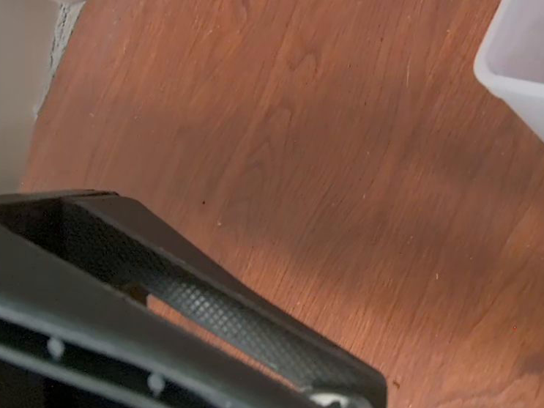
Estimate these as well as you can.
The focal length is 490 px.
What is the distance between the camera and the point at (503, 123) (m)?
0.209
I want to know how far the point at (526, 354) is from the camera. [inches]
6.7
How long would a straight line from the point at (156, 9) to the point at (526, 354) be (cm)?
42.4
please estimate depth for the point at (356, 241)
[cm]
24.3
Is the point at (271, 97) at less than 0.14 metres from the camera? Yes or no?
No
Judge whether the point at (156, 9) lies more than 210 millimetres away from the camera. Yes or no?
Yes
